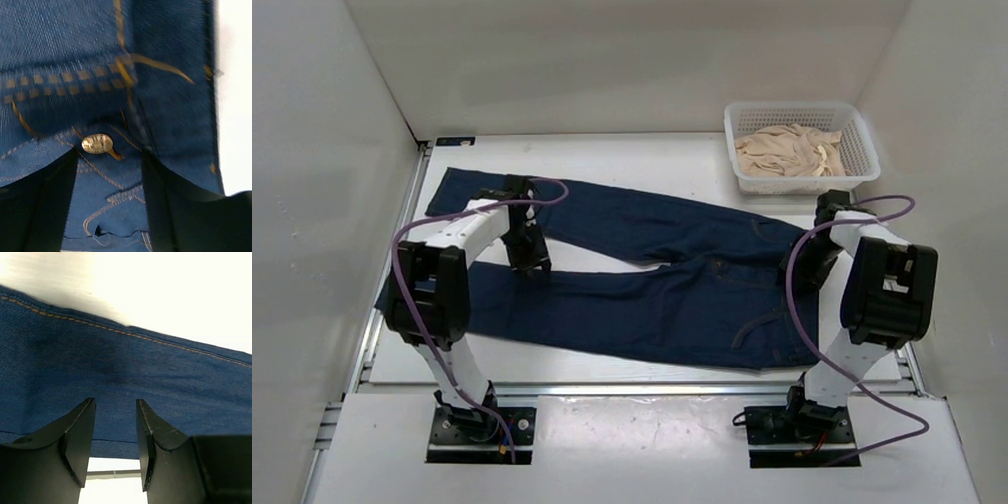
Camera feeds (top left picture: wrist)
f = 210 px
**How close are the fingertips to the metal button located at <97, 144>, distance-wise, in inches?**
0.9 inches

